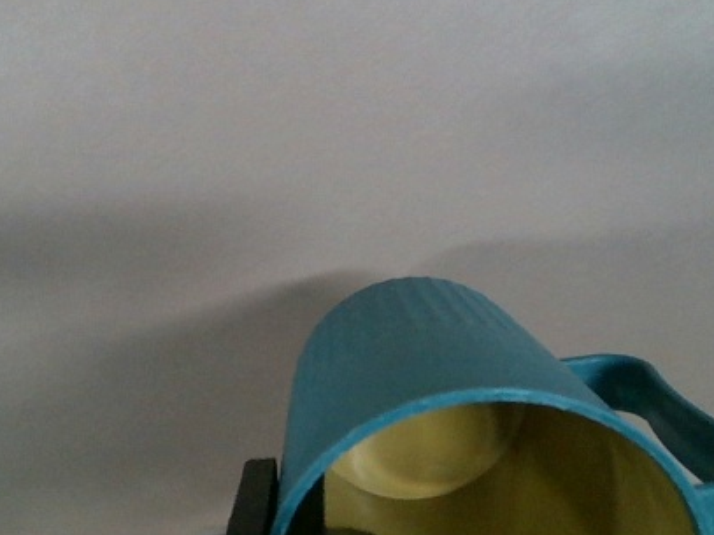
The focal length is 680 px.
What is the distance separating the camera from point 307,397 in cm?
15.1

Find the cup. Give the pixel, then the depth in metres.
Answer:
(502,490), 0.203 metres

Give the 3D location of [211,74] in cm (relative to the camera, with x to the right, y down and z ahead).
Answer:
(-5.4, -7.1, 24.5)

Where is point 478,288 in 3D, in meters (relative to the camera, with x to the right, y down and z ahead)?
(0.047, 0.008, 0.270)

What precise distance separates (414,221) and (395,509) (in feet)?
0.35

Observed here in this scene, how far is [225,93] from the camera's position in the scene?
0.810ft

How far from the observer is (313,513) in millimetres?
135

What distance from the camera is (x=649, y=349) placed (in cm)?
27.9

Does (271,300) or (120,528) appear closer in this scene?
(271,300)

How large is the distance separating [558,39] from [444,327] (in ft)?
0.47

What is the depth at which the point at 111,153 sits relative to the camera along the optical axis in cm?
24.8

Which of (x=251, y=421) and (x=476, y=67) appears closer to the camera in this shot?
(x=476, y=67)

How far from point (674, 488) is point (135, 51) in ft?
0.70

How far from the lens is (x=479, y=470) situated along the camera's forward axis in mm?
212

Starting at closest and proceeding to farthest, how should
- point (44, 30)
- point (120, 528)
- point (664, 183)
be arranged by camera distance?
1. point (44, 30)
2. point (664, 183)
3. point (120, 528)

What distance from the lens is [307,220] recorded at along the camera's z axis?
0.26m

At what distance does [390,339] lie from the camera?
0.490 ft

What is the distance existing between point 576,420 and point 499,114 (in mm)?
121
